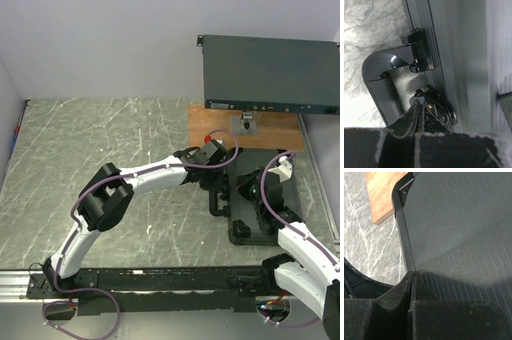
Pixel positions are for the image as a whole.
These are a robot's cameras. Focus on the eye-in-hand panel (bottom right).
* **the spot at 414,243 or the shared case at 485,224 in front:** shared case at 485,224
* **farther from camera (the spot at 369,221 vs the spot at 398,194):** spot at 369,221
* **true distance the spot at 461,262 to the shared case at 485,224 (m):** 0.036
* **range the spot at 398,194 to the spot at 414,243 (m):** 0.070
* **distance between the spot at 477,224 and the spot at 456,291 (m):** 0.058
